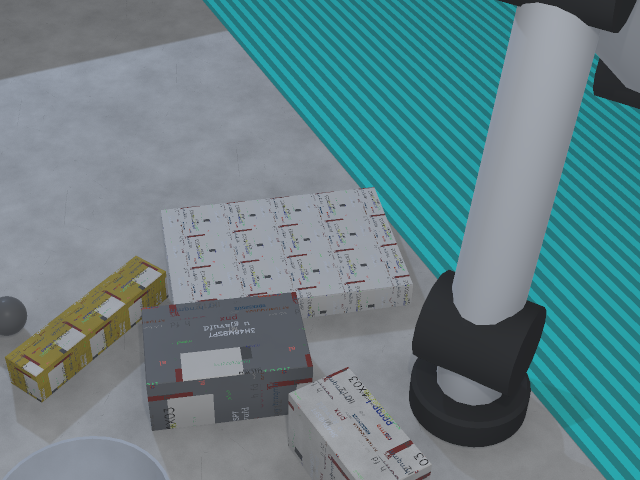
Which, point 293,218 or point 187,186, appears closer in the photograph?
point 293,218

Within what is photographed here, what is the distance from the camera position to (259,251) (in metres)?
1.119

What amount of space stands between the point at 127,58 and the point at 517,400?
31.25 inches

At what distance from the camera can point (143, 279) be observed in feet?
3.501

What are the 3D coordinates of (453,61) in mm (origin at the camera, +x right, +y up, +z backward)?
(348, 466, -2718)

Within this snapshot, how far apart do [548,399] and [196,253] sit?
0.945m

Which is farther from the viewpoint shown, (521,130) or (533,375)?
(533,375)

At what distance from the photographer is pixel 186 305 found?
1.002 meters

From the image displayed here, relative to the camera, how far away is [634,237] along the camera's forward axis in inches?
86.24

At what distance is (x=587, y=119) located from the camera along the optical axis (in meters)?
2.526

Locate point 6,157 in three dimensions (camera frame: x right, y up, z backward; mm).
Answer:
(-387, 102, -1285)

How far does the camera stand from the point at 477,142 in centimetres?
244.1

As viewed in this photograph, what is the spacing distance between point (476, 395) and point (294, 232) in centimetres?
30.1

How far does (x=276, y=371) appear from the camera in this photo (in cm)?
94.3

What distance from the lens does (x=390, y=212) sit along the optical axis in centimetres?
223.5

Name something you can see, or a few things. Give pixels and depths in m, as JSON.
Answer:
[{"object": "ball", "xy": [11, 315], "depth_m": 1.031}]

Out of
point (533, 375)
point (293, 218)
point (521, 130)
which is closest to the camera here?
point (521, 130)

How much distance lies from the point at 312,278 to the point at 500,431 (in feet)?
0.850
